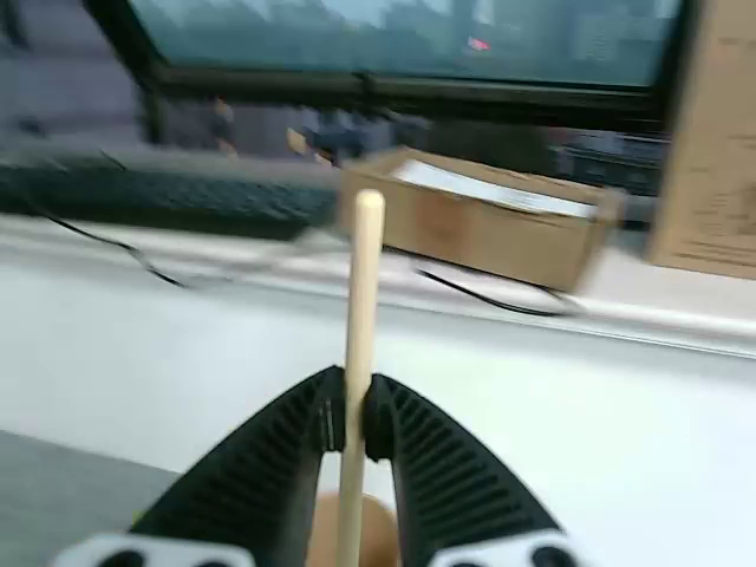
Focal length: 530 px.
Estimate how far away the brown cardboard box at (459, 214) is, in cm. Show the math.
Actual span ≈ 17.9 cm
Edges: (342, 190), (600, 243)
Span in pixels = √((600 − 342)² + (243 − 190)²) = 263 px
Depth = focal length × actual span ÷ span in pixels = 530 × 17.9 ÷ 263 = 36.1 cm
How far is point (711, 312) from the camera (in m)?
0.337
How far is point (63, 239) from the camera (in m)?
0.430
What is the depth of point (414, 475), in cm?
9.5
